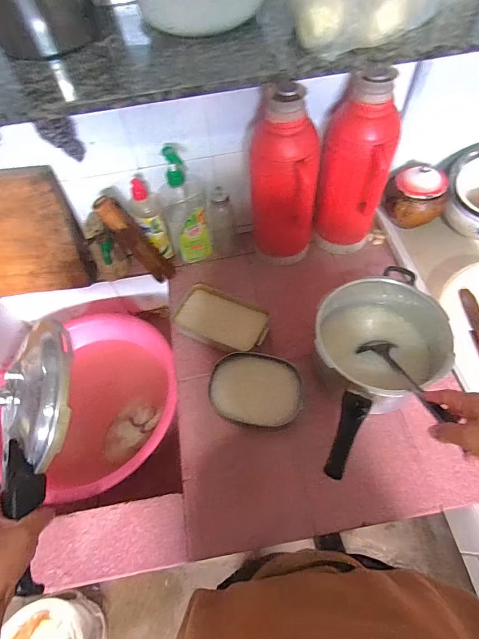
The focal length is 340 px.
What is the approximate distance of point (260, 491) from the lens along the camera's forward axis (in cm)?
57.9

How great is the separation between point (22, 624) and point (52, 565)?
0.69 m

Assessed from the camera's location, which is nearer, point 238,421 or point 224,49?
point 224,49

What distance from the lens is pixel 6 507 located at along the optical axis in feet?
1.34

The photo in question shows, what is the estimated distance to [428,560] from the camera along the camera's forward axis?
3.530ft

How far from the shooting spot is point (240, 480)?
588 mm

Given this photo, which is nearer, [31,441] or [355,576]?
[355,576]

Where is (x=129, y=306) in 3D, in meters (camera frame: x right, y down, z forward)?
(-0.306, -0.037, 0.947)

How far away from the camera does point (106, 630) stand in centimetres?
106.0

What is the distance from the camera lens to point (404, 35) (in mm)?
421

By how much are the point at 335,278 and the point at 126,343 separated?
524mm

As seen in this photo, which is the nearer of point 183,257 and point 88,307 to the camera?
point 183,257

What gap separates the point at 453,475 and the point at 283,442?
0.28 m

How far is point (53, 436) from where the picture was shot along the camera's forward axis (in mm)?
418

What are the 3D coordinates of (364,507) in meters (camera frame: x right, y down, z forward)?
(0.200, 0.301, 0.546)

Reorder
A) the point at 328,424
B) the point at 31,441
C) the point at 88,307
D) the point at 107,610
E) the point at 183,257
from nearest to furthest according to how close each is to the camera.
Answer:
the point at 31,441, the point at 328,424, the point at 183,257, the point at 88,307, the point at 107,610

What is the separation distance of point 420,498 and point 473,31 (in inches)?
25.93

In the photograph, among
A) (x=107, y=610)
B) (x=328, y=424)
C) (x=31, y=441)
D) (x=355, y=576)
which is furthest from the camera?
(x=107, y=610)

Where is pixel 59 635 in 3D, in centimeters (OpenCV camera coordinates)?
(-51.2, 89.6, 97.0)

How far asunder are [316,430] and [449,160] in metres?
0.66

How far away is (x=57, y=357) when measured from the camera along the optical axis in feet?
1.45

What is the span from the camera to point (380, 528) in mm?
1129

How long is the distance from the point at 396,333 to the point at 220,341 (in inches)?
13.07
